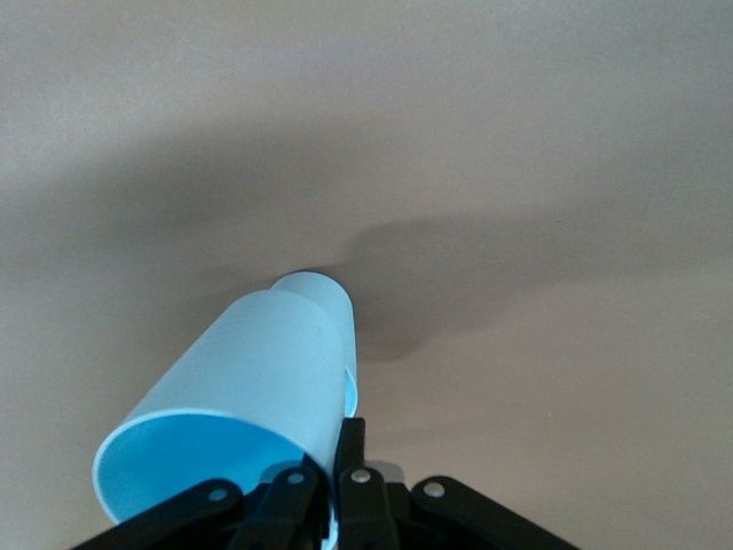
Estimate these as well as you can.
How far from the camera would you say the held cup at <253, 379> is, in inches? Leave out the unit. 5.2
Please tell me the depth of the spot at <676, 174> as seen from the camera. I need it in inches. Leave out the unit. 9.3
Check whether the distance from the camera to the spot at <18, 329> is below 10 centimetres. No
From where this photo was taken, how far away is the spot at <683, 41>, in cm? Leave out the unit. 20.7
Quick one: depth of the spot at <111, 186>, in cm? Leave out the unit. 25.9
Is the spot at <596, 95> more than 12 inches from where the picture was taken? No
